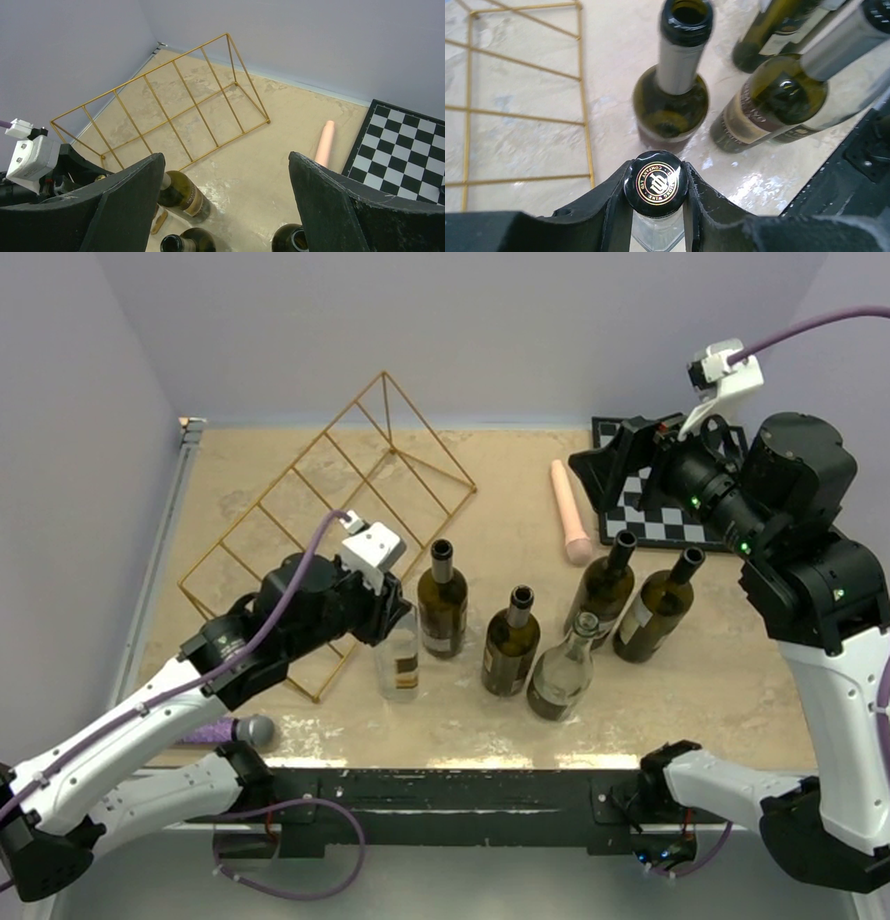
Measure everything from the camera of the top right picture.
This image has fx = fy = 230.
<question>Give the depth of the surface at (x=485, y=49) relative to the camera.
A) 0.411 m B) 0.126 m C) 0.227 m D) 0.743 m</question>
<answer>A</answer>
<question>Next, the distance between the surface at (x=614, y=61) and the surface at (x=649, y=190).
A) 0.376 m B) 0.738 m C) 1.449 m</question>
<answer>A</answer>
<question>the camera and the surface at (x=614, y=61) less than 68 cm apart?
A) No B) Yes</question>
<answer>B</answer>
